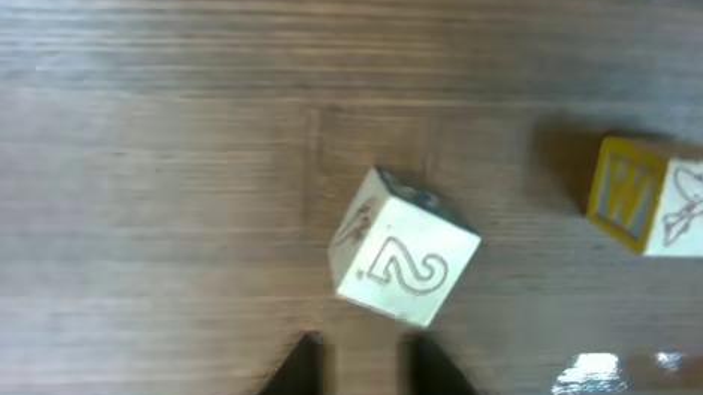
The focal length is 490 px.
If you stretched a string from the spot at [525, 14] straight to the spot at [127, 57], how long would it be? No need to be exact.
around 11 centimeters

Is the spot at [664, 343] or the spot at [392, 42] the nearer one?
the spot at [392, 42]

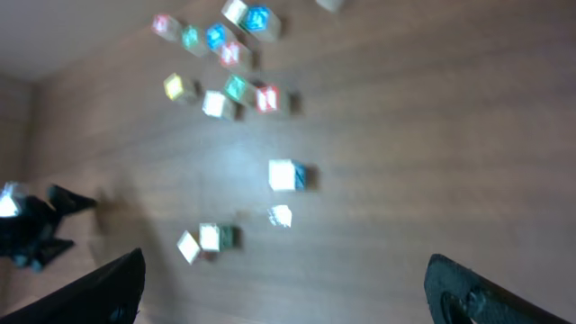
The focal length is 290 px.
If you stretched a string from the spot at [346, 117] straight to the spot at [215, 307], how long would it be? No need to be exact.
around 31 centimeters

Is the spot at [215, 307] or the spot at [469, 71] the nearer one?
the spot at [469, 71]

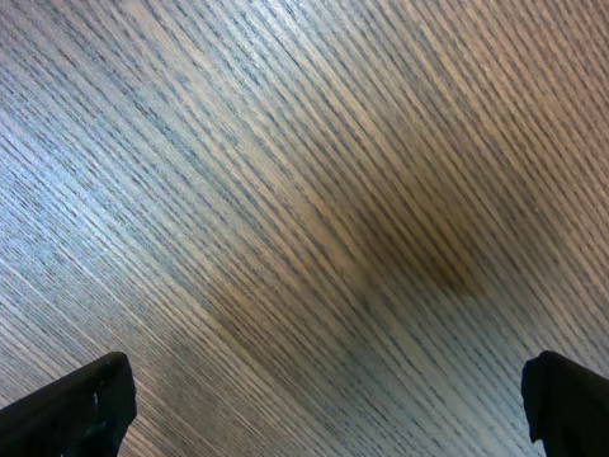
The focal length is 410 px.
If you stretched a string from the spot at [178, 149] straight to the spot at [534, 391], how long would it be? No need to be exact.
around 11 centimeters

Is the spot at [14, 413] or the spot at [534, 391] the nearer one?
the spot at [14, 413]

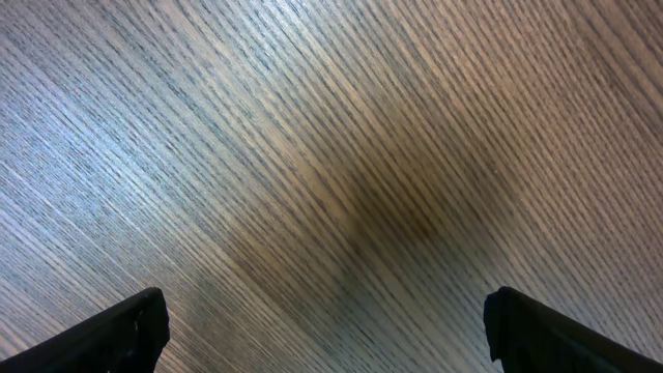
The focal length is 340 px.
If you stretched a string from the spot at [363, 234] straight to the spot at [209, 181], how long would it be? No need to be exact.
around 6 centimeters

